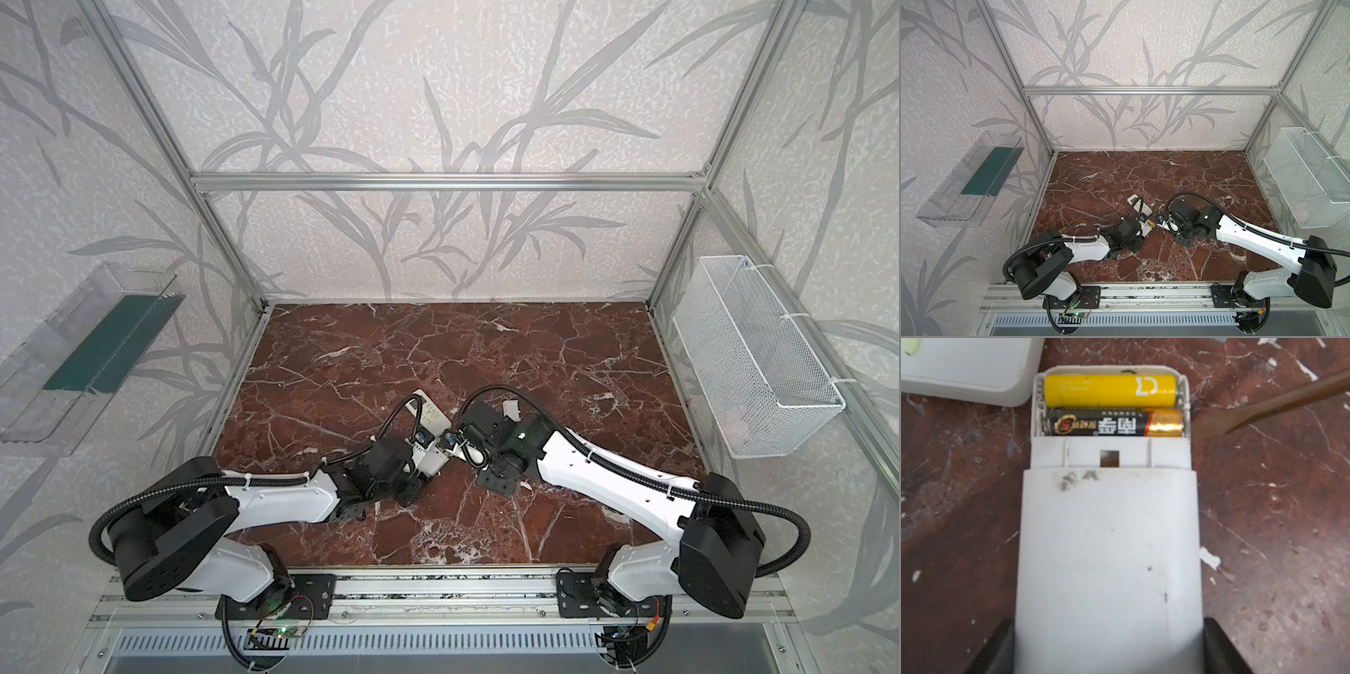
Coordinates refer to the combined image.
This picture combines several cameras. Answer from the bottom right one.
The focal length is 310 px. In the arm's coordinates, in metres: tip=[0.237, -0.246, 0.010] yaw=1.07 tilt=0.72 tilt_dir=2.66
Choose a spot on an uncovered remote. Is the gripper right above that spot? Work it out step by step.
Uncovered remote: at (1107, 545)
Spot straight below the gripper: (1109, 640)
Offset right in the image ≈ 0.000 m
Offset up in the image ≈ 0.026 m
Image right, in the arm's axes = (cos(yaw), sin(yaw)) = (cos(1.07), sin(1.07)) = (0.480, 0.877)
Image up, in the arm's axes = (-sin(yaw), cos(yaw)) = (-0.877, 0.480)
Move = offset right * image right + offset up * image up = 0.000 * (0.480, 0.877) + 0.026 * (-0.877, 0.480) = (-0.023, 0.012) m
Target = tip + move = (0.237, -0.246) + (-0.023, 0.012) = (0.214, -0.234) m
Distance to move = sqrt((-0.023)^2 + 0.012^2) = 0.026 m
Lined up (within 0.02 m)? 0.026 >= 0.02, so no
